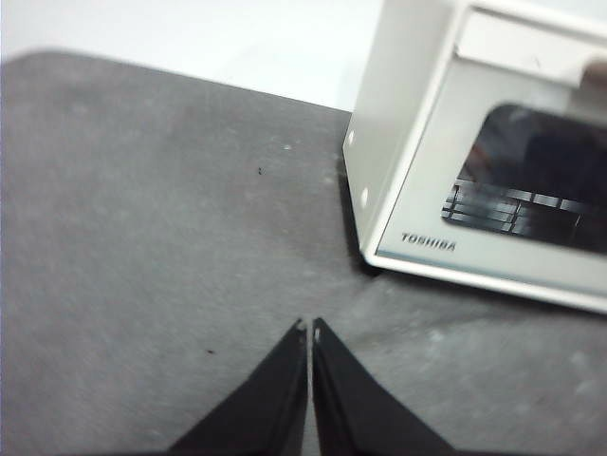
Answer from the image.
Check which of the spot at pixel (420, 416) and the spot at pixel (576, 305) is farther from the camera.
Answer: It's the spot at pixel (576, 305).
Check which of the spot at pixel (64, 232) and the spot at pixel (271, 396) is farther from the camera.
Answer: It's the spot at pixel (64, 232).
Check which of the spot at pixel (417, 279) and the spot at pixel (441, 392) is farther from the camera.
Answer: It's the spot at pixel (417, 279).
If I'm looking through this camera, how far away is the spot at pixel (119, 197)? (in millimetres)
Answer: Depth: 359 mm.
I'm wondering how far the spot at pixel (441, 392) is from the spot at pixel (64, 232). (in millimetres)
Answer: I'd say 278 mm.
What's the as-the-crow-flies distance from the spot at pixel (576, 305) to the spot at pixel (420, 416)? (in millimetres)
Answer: They're about 187 mm apart.
